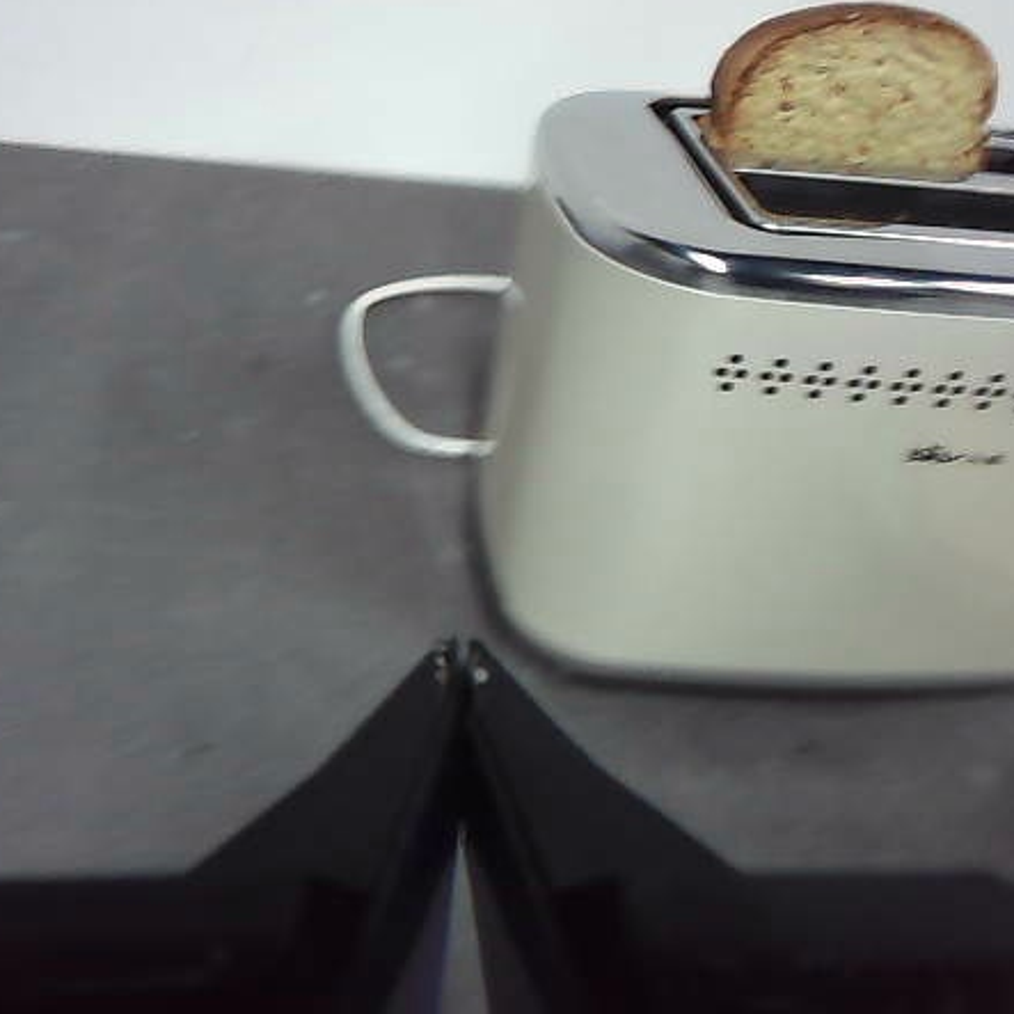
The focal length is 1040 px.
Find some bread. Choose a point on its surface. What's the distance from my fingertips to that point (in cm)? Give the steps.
Where the fingertips would meet: at (467, 715), depth: about 12.3 cm
Bread: at (866, 88), depth: about 36.2 cm
Ahead = object depth - fingertip depth = 36.2 - 12.3 = 23.9 cm
Right of the fingertips: about 14.0 cm
Down from the fingertips: about -16.1 cm
Distance = sqrt(ahead^2 + right^2 + down^2) = sqrt(23.9^2 + 14.0^2 + (-16.1)^2) = 32.0 cm
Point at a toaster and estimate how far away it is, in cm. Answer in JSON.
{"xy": [832, 429], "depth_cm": 31.8}
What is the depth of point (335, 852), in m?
0.082
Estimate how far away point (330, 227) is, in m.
0.707
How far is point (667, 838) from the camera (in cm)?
8.5
